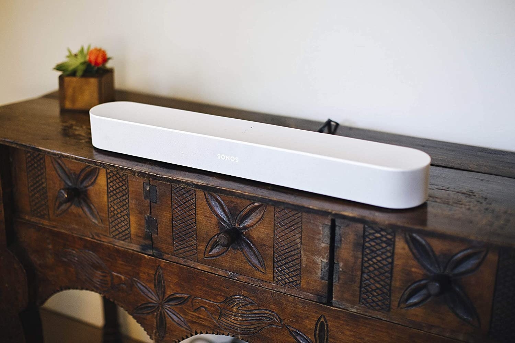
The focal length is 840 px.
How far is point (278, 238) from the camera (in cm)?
145.1
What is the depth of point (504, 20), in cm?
156.8
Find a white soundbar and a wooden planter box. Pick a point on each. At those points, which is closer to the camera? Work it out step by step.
White soundbar: pixel (264, 153), depth: about 142.3 cm
Wooden planter box: pixel (86, 91), depth: about 184.6 cm
Compare the depths: 142.3 < 184.6
Closer: white soundbar
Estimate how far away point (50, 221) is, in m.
1.71
